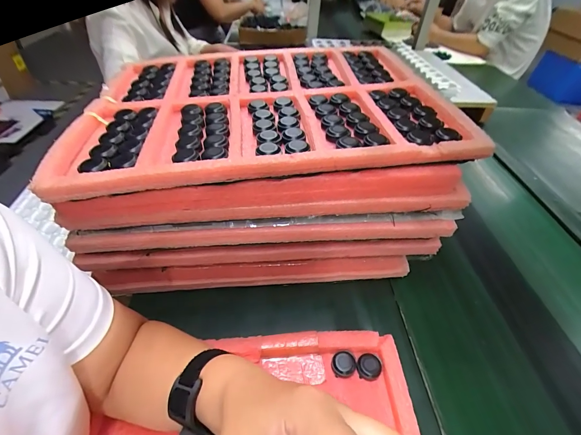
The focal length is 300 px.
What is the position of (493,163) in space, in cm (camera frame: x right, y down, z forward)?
(49.7, -13.3, 73.1)

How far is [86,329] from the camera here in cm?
26.6

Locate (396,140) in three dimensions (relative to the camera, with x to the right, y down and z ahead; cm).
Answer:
(12.2, -8.9, 34.2)

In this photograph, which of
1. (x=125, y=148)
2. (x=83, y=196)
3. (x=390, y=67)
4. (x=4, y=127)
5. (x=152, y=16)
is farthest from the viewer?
(x=4, y=127)

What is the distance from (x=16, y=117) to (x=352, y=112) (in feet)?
8.061

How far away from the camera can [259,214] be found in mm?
363

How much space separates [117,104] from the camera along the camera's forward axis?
441mm

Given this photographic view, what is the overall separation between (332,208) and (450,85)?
0.660 metres

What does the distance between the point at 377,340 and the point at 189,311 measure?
0.295 meters

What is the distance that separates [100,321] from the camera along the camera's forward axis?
0.908ft

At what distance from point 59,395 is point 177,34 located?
1119 mm

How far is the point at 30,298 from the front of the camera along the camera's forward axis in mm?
218

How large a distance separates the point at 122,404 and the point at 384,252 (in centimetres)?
35.0

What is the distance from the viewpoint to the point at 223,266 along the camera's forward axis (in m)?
0.438

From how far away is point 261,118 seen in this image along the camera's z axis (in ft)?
1.308

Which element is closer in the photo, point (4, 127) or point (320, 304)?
point (320, 304)

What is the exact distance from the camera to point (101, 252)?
1.264 ft

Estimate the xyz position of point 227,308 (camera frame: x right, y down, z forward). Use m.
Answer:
(-0.104, 0.150, 0.491)

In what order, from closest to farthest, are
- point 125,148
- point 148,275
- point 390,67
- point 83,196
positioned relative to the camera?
point 83,196 → point 125,148 → point 148,275 → point 390,67

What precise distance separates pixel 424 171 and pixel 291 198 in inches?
6.19

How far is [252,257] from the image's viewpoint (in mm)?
413

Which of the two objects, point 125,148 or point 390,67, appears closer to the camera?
point 125,148

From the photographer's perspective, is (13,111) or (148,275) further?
(13,111)
